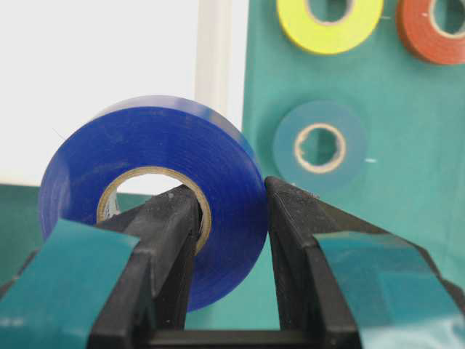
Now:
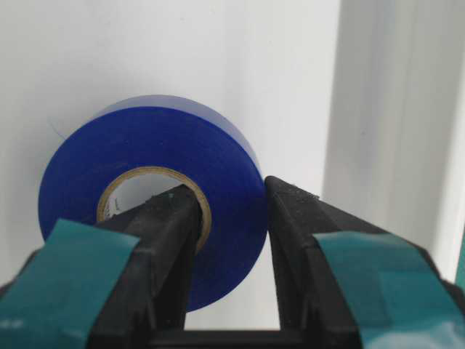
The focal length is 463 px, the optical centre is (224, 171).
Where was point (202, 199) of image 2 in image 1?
moved
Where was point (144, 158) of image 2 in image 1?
moved
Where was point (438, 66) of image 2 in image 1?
out of view
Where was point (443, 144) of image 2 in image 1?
out of view
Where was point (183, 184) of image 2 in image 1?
moved
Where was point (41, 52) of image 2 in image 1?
out of view
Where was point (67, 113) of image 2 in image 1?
out of view
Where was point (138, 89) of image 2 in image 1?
out of view
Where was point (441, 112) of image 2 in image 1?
out of view
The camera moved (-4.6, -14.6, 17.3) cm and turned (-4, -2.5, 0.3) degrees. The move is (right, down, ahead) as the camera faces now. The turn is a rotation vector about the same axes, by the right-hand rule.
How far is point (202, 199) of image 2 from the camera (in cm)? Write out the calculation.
In image 1: it moved, so can't triangulate
Depth by eye ≈ 14.3 cm
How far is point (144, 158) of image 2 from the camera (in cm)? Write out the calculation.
In image 1: it moved, so can't triangulate
Depth by eye ≈ 13.7 cm
